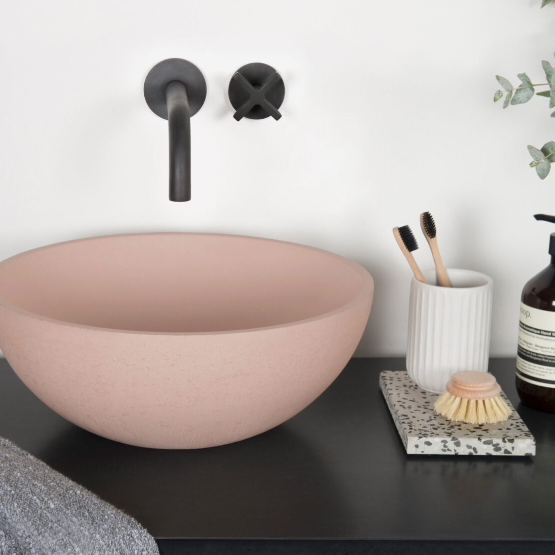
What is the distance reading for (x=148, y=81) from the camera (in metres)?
0.99

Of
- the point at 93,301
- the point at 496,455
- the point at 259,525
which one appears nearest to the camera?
the point at 259,525

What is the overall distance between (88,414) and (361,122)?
1.78 feet

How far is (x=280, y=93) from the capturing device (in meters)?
1.00

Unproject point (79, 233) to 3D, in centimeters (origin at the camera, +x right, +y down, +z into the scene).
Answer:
(-28, -6, 104)

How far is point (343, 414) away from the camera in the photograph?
890mm

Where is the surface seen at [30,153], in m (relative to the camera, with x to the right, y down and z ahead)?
(-0.33, -0.17, 1.01)

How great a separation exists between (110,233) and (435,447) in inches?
20.9

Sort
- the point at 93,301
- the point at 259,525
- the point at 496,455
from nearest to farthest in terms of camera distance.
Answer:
the point at 259,525
the point at 496,455
the point at 93,301

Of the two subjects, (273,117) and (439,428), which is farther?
(273,117)

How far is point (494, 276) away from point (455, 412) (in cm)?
32

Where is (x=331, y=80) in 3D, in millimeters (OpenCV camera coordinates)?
(71, -263, 1007)

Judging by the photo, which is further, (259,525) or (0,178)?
(0,178)

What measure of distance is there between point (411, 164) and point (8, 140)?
547 millimetres

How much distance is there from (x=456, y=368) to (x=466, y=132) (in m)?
0.34

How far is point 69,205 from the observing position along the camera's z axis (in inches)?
40.7

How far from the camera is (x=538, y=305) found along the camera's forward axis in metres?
0.85

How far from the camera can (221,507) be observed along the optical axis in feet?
2.24

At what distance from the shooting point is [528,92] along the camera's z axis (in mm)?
842

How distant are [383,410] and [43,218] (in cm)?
53

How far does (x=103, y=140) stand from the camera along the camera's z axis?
3.32ft

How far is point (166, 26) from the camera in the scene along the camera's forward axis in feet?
3.23

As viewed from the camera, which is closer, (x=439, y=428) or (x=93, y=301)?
(x=439, y=428)
